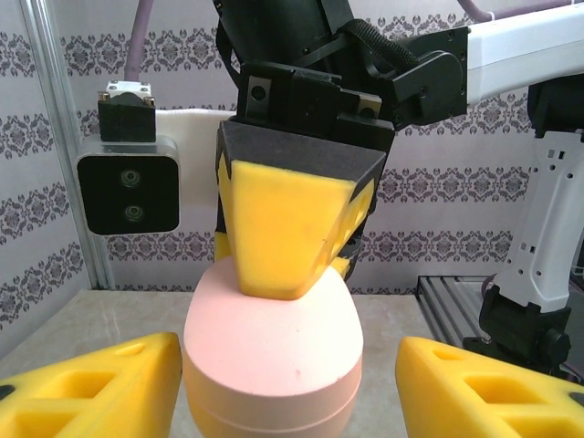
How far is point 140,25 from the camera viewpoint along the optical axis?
0.627ft

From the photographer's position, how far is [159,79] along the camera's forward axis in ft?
2.256

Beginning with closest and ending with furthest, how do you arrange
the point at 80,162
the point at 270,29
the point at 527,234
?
the point at 80,162 → the point at 270,29 → the point at 527,234

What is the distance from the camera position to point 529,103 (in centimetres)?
37.8

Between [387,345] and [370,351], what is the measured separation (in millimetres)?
32

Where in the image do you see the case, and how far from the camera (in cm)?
(274, 347), 7.1 cm

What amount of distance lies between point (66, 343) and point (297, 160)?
67.3 centimetres

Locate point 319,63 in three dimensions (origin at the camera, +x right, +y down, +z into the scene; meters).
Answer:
(0.019, -0.090, 0.203)

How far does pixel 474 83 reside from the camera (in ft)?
0.822

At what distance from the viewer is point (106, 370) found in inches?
2.70

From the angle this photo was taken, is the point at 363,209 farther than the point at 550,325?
No

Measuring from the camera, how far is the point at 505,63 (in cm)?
26.3

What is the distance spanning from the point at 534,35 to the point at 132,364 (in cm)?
33.8

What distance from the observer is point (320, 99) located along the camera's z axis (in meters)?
0.135

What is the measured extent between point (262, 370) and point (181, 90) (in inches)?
28.08

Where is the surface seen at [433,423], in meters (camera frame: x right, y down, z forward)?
(0.029, 0.040, 0.070)

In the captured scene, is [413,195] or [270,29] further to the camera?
[413,195]

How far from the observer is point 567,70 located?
0.970ft
